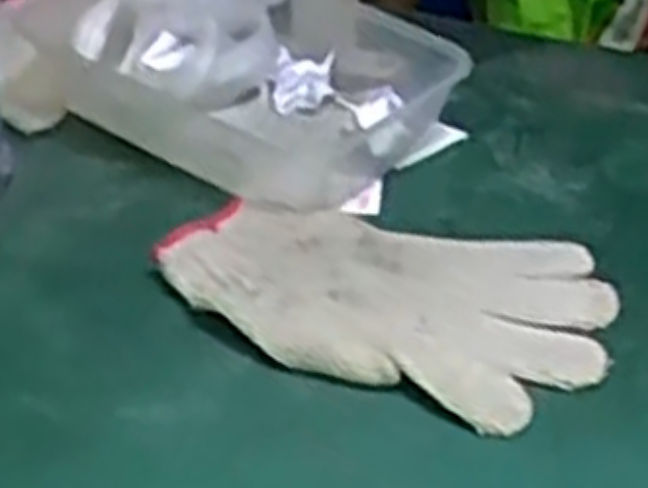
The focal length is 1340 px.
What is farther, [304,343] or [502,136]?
[502,136]

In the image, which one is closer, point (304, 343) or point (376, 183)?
point (304, 343)

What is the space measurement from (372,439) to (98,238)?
0.202 m

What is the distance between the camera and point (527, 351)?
579 mm

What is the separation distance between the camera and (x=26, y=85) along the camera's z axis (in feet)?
2.544

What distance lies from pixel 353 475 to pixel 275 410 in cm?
5.0

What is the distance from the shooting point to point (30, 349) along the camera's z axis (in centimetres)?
60.4

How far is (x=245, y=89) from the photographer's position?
75.7cm

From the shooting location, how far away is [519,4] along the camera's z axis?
1.802 m

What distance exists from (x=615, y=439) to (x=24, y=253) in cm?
30.3

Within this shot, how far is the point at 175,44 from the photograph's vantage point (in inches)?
30.60

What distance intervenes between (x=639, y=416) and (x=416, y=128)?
0.870ft

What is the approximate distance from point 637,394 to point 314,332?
14.1cm

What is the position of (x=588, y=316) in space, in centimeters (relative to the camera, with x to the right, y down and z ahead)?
(12.1, 3.3, 60.5)

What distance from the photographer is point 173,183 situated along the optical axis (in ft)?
2.373

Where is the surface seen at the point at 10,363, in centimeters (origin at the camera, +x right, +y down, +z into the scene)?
(-13.7, 5.3, 59.7)

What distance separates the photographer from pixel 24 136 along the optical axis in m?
0.749

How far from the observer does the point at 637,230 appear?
67.1cm

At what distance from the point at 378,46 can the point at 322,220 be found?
0.189m

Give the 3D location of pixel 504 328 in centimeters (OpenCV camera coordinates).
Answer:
(8.1, 3.8, 59.5)

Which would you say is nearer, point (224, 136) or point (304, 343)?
point (304, 343)
